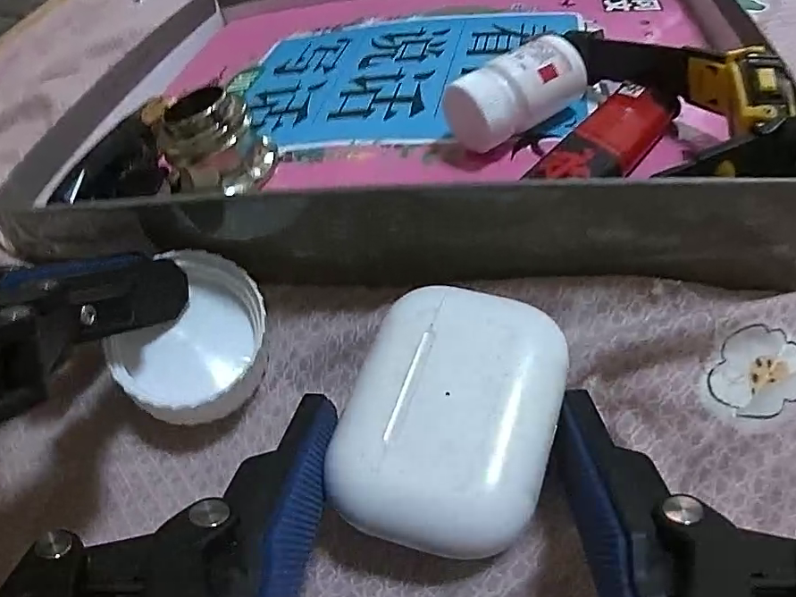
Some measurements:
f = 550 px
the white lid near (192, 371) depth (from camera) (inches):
6
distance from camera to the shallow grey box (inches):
5
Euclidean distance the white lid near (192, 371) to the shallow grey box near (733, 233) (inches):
6
